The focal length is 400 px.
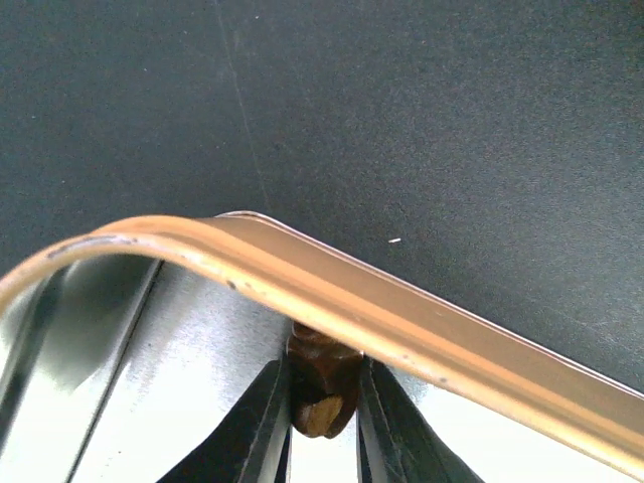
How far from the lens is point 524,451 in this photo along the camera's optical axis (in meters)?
0.10

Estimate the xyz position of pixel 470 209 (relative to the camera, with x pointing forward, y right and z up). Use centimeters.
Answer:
(9.6, 3.6, 0.8)

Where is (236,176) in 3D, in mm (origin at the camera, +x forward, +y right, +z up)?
(97, -21, 17)

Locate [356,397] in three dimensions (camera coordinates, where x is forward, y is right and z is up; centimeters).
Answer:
(7.0, 0.6, -2.7)

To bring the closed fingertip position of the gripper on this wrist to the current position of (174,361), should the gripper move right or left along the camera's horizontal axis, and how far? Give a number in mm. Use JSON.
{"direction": "left", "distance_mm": 39}

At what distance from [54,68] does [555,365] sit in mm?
143

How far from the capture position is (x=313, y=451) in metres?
0.10

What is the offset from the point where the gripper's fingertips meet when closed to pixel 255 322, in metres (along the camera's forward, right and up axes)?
(0.005, -0.018, 0.013)

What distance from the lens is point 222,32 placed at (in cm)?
9.3

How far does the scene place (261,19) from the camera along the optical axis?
0.09m

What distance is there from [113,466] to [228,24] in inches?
4.67

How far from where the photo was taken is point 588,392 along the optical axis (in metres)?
0.09

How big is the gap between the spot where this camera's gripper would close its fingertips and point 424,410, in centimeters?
2.8

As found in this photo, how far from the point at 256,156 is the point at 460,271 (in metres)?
0.06

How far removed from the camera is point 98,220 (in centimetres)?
9.9

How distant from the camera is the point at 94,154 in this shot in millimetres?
98

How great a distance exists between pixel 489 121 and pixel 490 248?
0.03 m

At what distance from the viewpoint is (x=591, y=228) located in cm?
9.5

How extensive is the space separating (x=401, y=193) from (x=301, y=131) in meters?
0.03

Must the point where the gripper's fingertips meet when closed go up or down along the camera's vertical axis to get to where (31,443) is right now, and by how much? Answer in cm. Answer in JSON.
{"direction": "down", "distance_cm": 2.0}

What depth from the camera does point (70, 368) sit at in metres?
0.10

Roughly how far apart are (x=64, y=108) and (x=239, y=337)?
0.07 meters
